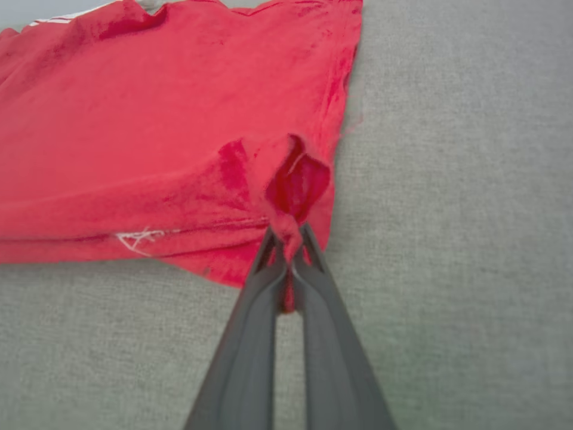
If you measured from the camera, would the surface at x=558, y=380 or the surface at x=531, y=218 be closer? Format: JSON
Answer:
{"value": "surface at x=558, y=380"}
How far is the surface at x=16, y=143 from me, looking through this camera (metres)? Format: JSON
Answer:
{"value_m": 0.218}
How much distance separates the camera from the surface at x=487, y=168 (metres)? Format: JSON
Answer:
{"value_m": 0.157}
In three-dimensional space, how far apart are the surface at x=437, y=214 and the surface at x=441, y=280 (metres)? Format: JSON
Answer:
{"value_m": 0.035}
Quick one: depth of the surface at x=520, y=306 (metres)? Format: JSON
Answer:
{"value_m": 0.125}
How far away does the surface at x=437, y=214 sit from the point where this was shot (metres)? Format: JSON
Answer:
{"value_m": 0.148}
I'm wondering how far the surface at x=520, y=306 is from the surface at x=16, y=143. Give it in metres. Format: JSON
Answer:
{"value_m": 0.342}
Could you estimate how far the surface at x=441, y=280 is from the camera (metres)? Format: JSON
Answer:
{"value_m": 0.134}
